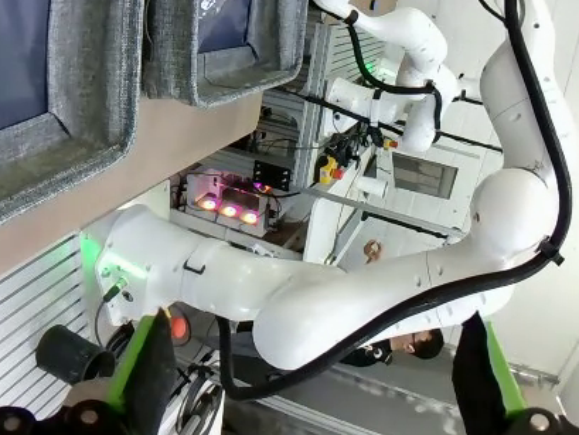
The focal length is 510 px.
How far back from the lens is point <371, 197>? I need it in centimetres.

It's about 265.3 cm away.

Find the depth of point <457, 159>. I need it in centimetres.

Point <457, 159> sits about 301.6 cm away.

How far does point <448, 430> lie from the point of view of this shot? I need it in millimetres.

Depth: 3166 mm.

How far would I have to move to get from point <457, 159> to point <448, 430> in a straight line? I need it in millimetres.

It's about 1795 mm.

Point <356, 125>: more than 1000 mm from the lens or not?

Yes.

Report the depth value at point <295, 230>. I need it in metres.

The camera is 2.413 m from point <295, 230>.

